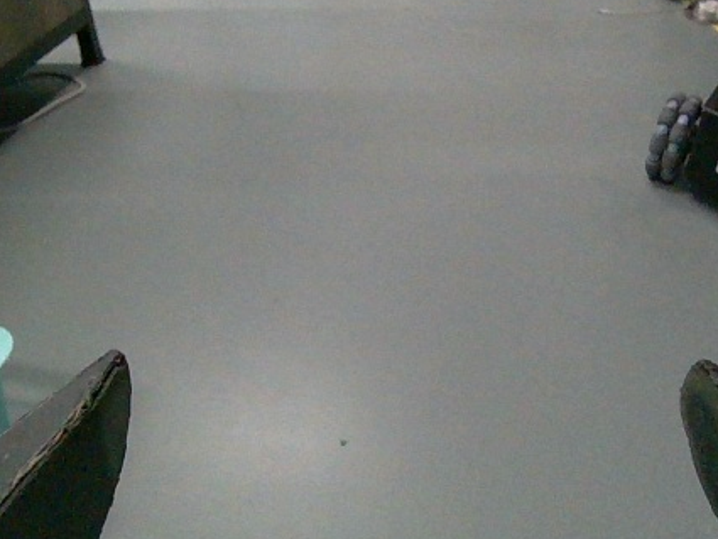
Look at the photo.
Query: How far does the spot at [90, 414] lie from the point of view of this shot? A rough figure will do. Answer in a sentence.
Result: The distance between the lens and the spot at [90, 414] is 8 cm.
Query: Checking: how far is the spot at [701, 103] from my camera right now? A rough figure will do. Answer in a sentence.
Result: The camera sees the spot at [701, 103] at a depth of 108 cm.
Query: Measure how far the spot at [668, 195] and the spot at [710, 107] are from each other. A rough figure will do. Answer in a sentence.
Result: A straight line from the spot at [668, 195] to the spot at [710, 107] would be 18 cm long.
